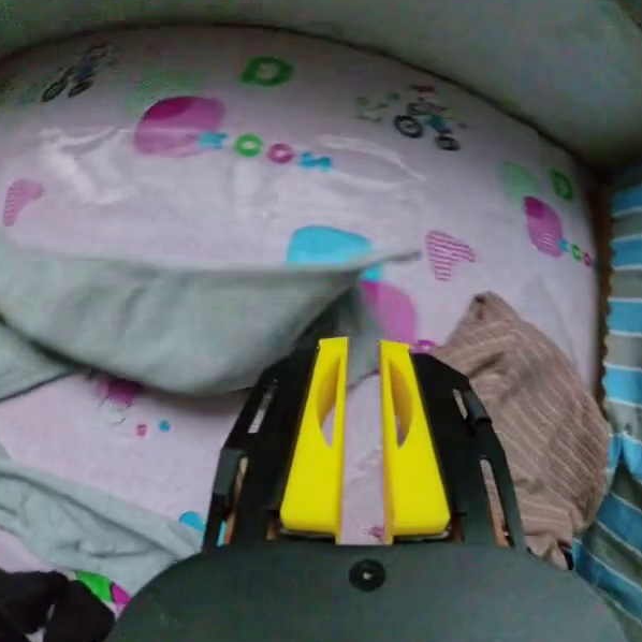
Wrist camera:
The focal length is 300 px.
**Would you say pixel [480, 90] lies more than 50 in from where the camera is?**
no

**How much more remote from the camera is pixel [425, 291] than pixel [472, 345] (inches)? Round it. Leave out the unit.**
4

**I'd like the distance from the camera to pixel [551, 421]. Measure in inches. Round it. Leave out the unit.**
17

